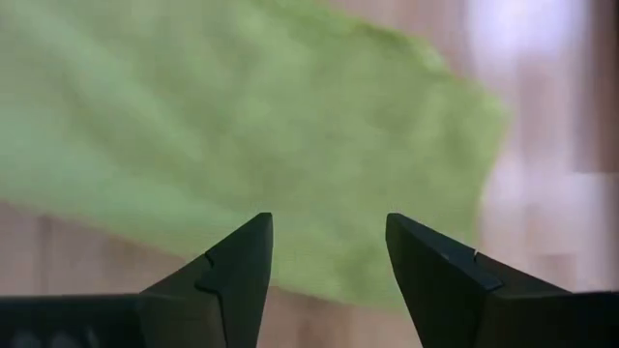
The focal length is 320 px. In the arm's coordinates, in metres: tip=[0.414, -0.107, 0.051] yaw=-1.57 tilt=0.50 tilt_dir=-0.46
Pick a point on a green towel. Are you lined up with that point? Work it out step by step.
Green towel: at (242, 135)
Where the gripper would land: (301, 219)
Gap right in the image ≈ -0.032 m
Gap up in the image ≈ 0.043 m
Image right, in the arm's axes = (cos(yaw), sin(yaw)) = (cos(-1.57), sin(-1.57)) = (0.001, -1.000)
Image up, in the arm's axes = (-sin(yaw), cos(yaw)) = (1.000, 0.001)
Move = gap right × image right + gap up × image up = -0.032 × (0.001, -1.000) + 0.043 × (1.000, 0.001) = (0.043, 0.032) m
New position = tip + move = (0.414, -0.107) + (0.043, 0.032) = (0.457, -0.075) m
Length of the move = √(0.043² + 0.032²) = 0.054 m
Lined up (within 0.02 m)? 0.054 ≥ 0.02, so no
